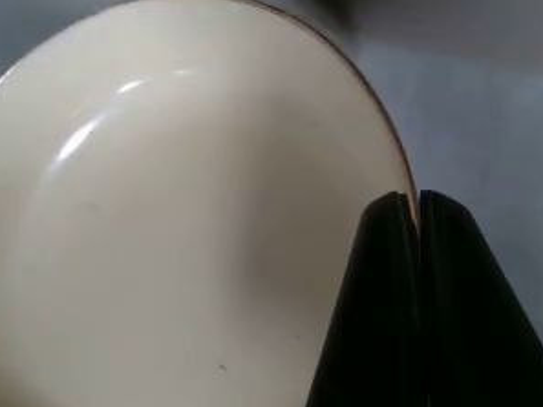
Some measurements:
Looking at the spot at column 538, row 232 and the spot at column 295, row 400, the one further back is the spot at column 538, row 232.
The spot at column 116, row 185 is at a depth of 0.172 m.
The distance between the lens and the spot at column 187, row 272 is 0.165 m.
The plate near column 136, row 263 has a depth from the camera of 0.169 m.
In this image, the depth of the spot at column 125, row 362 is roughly 0.167 m.
